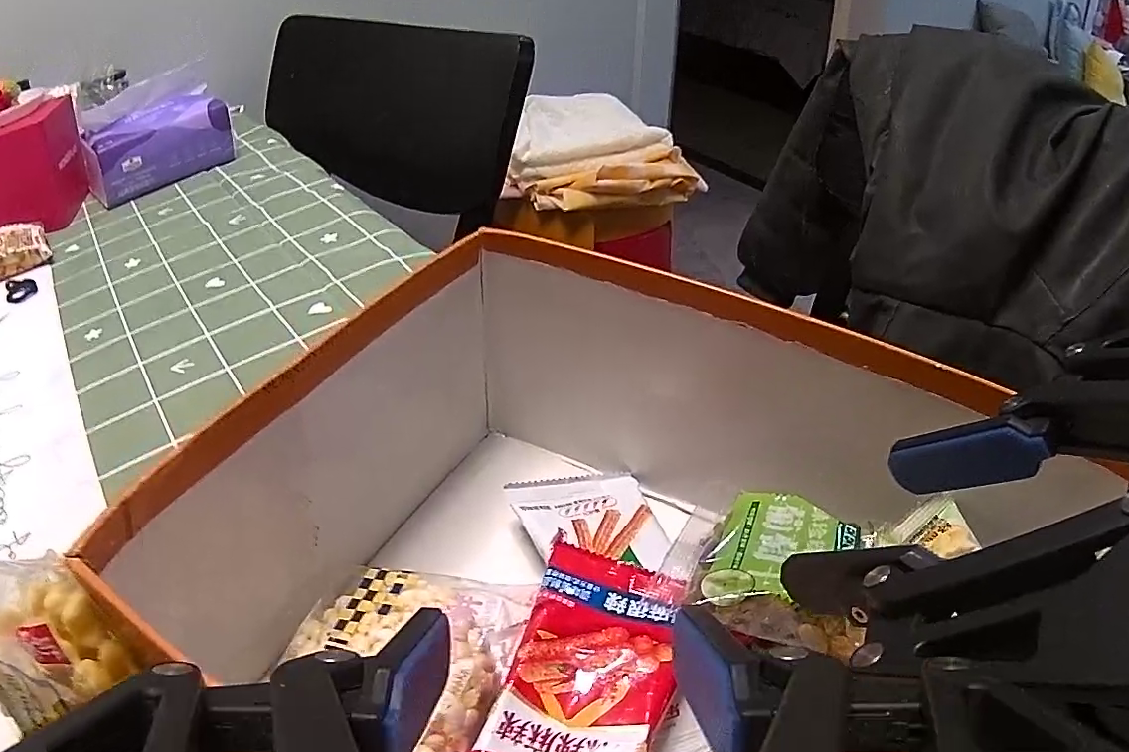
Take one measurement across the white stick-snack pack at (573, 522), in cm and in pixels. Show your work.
Real size ≈ 6.0 cm
Edges: (520, 522), (658, 522)
Apparent size = 658 − 520 = 138 px
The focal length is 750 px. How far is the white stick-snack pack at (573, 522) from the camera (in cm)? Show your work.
Distance = focal length × real size / apparent size = 750 × 6.0 / 138 = 32.6 cm
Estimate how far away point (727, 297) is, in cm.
26.4
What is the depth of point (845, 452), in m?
0.276
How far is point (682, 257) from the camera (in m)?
2.028
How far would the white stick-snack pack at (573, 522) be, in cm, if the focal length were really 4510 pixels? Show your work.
Distance = focal length × real size / apparent size = 4510 × 6.0 / 138 = 196.1 cm
